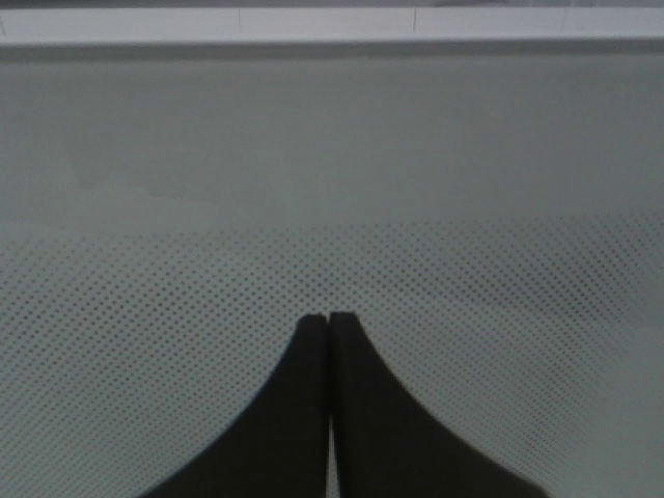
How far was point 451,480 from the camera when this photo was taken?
5.9 cm

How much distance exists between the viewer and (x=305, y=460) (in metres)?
0.065

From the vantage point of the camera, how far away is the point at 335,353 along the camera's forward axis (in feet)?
0.320

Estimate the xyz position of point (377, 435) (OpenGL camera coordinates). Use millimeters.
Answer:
(7, -29, -71)

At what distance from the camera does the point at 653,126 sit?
0.272 m

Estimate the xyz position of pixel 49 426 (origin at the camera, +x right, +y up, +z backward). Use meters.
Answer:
(-0.161, -0.115, -0.297)

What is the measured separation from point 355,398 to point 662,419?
14.01 inches

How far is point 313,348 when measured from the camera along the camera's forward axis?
0.326 feet

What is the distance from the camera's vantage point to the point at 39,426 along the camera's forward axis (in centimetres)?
29.7

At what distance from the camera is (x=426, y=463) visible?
0.209ft

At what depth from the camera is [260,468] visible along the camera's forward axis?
2.52 inches

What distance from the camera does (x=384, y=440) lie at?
0.070 metres

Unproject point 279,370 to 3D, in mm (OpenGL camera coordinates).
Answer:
(-9, -26, -92)
